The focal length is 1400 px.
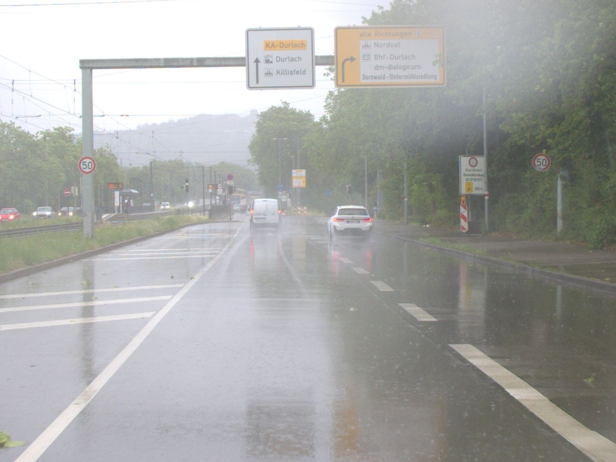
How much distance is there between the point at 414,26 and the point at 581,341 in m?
11.7

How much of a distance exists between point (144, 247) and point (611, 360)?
51.8ft

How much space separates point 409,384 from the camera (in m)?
46.2

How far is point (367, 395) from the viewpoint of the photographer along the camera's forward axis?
4618 centimetres

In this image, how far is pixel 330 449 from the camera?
46043mm

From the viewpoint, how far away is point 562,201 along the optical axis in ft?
158

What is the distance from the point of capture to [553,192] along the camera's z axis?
4931 centimetres

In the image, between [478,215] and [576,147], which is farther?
[478,215]

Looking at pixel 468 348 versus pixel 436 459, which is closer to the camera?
pixel 436 459

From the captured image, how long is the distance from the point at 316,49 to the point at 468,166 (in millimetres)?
13011

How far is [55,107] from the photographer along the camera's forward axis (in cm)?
4583

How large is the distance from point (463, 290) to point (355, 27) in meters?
9.31

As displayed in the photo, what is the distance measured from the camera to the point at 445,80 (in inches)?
1804

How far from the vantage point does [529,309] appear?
4570cm

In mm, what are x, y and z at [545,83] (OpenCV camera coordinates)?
(7263, -4484, 42623)

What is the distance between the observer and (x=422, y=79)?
45855mm

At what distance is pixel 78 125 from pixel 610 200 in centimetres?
1718

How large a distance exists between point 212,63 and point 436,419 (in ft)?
45.4

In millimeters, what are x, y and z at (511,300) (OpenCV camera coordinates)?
(6711, 2265, 45900)

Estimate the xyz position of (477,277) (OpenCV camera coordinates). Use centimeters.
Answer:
(687, 187, 5648)

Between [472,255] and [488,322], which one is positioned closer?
[472,255]
